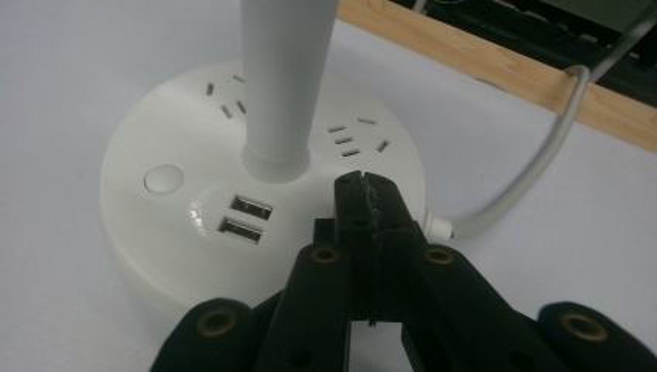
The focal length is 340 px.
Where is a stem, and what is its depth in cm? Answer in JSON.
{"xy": [284, 76], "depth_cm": 8.5}
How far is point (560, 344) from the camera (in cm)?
5.3
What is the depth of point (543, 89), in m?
0.28
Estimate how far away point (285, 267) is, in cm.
10.1
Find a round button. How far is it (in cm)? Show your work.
Position in the image: (163, 180)
Edges: (144, 179), (183, 179)
Apparent size = 183 - 144 = 39 px
True size: about 1.2 cm
Depth = focal length * true size / apparent size = 340 * 1.2 / 39 = 10.5 cm
